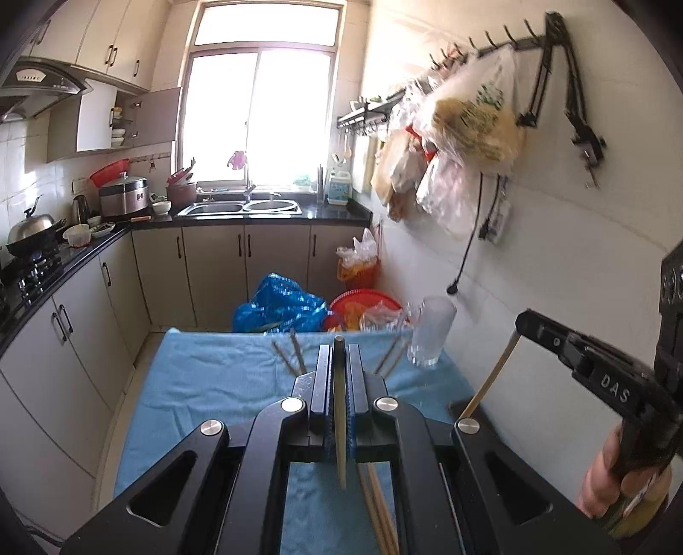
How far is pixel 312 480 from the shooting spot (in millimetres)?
316

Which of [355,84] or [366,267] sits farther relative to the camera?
[355,84]

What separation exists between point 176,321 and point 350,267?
3.936 ft

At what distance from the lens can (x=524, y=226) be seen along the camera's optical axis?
19.73 inches

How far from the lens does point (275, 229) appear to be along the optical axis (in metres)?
1.387

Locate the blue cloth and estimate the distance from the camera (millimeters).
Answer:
(204, 384), 446 millimeters

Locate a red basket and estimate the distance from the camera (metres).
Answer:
(368,302), 1.071 metres

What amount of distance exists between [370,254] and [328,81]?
1.446 meters

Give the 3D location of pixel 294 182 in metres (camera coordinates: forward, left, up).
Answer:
(1.829, 0.330, 0.758)

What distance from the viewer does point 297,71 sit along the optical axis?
1.479 meters

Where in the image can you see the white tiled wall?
[555, 264]

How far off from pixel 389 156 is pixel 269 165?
3.577ft

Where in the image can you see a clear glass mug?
[428, 332]

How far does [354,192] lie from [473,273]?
1.241 metres

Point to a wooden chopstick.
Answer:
(339, 409)

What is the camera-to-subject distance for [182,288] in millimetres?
1404

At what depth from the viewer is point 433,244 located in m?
0.891

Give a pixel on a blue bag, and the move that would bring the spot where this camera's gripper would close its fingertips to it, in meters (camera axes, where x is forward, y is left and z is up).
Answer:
(279, 310), offset (0.803, 0.217, -0.058)

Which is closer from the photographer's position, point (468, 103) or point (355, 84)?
point (468, 103)

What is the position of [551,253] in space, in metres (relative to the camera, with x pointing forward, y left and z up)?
(0.432, -0.463, 0.068)

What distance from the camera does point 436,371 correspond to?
1.846 ft

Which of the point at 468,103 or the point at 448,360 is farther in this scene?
the point at 448,360

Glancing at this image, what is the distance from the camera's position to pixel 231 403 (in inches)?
16.61
